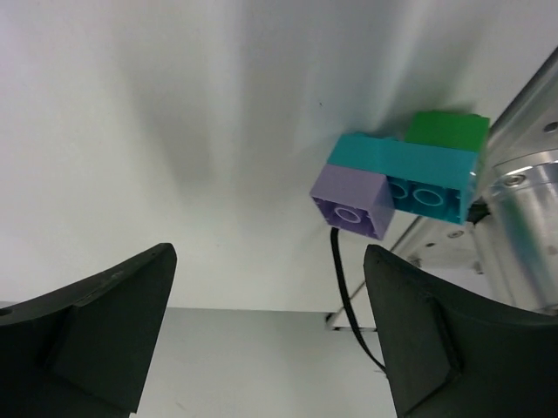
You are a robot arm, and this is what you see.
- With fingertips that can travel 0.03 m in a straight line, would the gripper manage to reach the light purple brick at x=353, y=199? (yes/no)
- no
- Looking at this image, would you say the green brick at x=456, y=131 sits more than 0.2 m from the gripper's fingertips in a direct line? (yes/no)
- no
